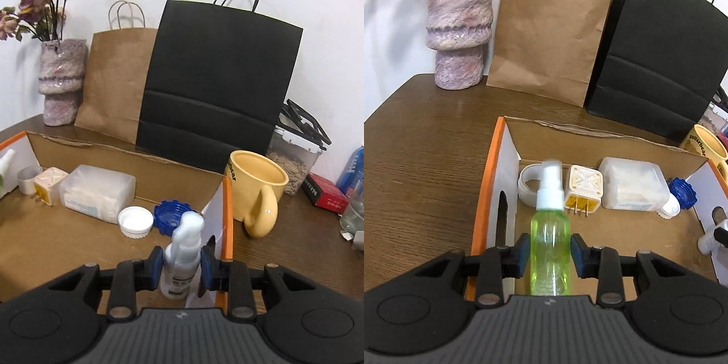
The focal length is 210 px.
The green spray bottle at (550,246) sits 14.1 cm from the camera.
The z-distance from the camera to the cardboard tray at (496,179) is 17.6 cm.
The Euclidean distance from the spot at pixel (519,262) to the cardboard tray at (496,179) measures 9.1 cm.
The spot at pixel (577,230) is at a depth of 22.8 cm.
